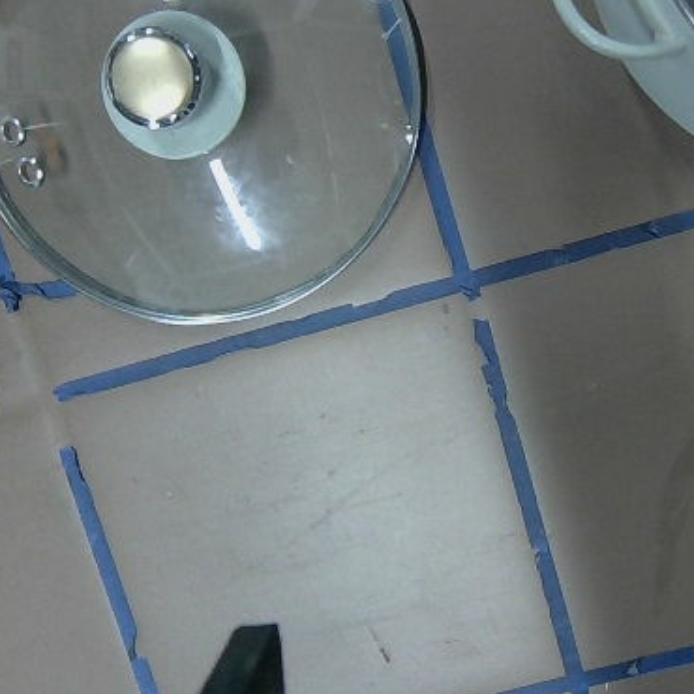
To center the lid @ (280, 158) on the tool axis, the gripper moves 11.5 cm to the left and 11.6 cm up.
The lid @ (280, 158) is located 35.2 cm from the end effector's fingertips.
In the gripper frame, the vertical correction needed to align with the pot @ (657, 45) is 14.8 cm up.
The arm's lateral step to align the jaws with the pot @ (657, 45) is 5.9 cm to the right.
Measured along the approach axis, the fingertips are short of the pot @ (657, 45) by 19.1 cm.
